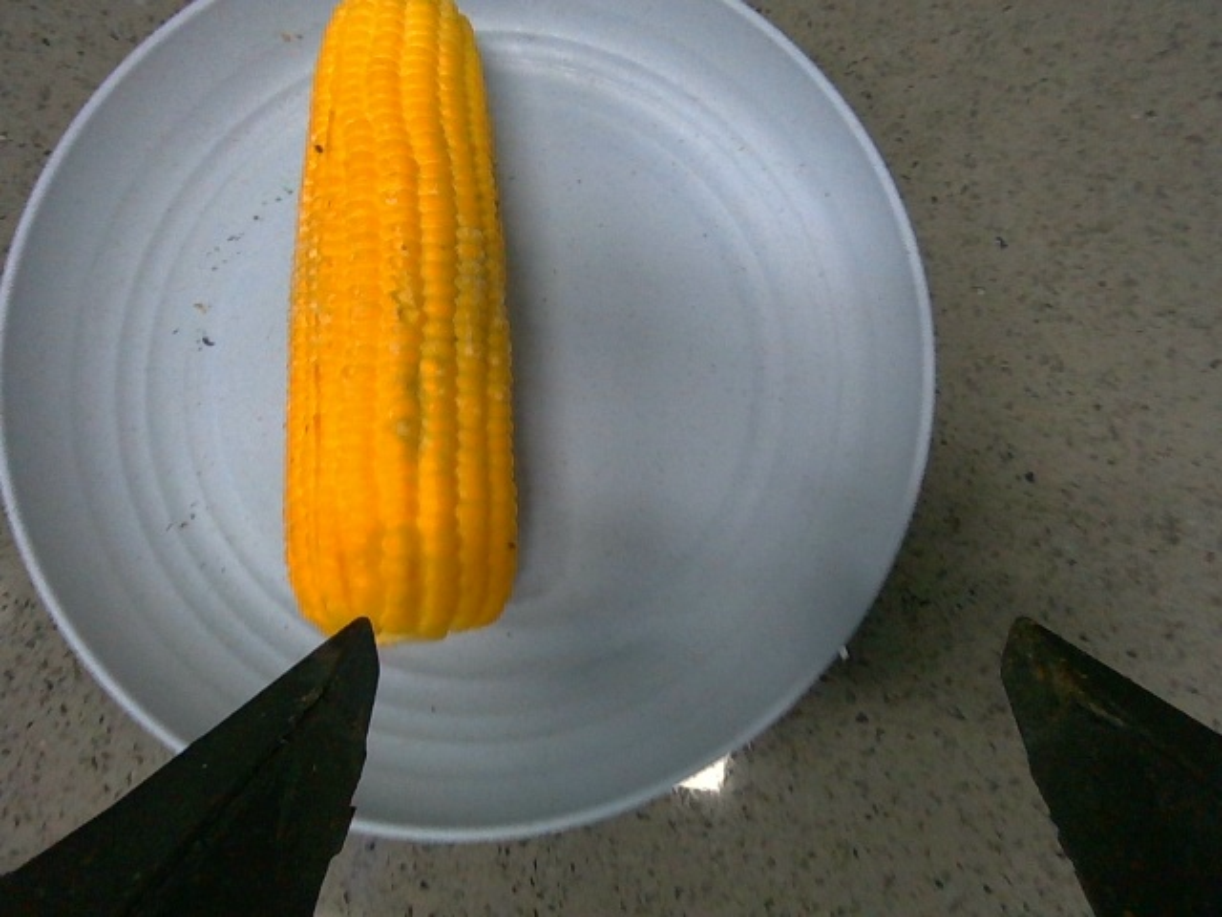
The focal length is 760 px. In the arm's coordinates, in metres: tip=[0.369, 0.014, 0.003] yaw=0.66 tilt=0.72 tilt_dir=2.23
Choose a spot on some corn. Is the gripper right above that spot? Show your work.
Corn: pixel (401, 497)
Going straight down, the gripper lands at: (640, 630)
Offset right in the picture: about -0.050 m
Offset up in the picture: about 0.026 m
Picture right, in the arm's axes = (cos(yaw), sin(yaw)) = (cos(0.66), sin(0.66)) = (0.790, 0.613)
Picture up, in the arm's axes = (-sin(yaw), cos(yaw)) = (-0.613, 0.790)
Move = offset right * picture right + offset up * picture up = -0.050 * (0.790, 0.613) + 0.026 * (-0.613, 0.790) = (-0.055, -0.010) m
New position = tip + move = (0.369, 0.014) + (-0.055, -0.010) = (0.314, 0.004) m
Length of the move = sqrt((-0.055)^2 + (-0.010)^2) = 0.056 m
Lined up (within 0.02 m)? 0.056 >= 0.02, so no
